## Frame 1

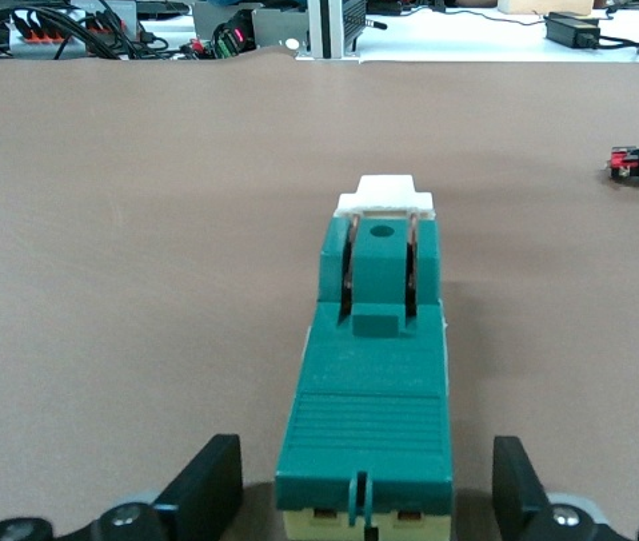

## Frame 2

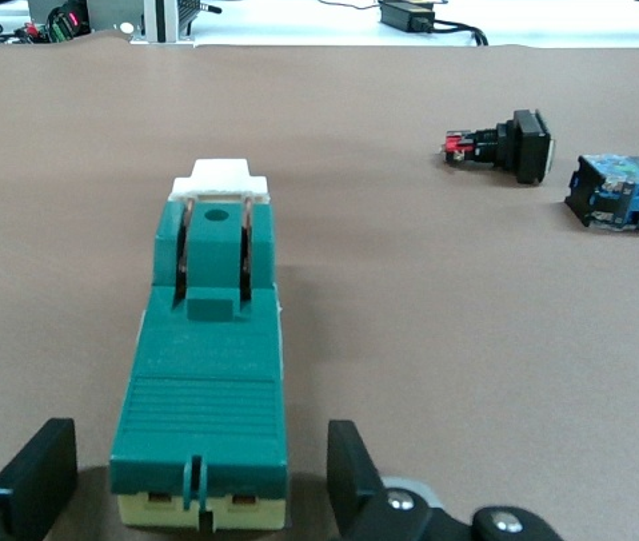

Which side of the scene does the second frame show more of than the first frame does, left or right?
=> right
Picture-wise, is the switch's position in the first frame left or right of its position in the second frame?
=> right
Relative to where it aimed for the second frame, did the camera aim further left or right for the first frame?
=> left
